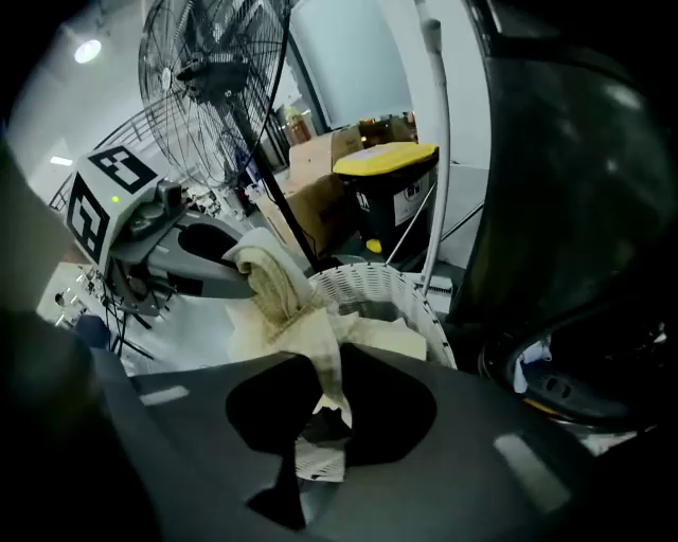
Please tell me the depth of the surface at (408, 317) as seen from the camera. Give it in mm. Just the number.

378

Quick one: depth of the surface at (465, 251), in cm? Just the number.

60.7

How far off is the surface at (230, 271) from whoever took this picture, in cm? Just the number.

11.8

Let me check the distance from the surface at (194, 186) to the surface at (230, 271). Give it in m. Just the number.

5.402

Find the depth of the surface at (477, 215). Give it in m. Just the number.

0.461

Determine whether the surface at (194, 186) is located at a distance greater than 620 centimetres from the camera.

No

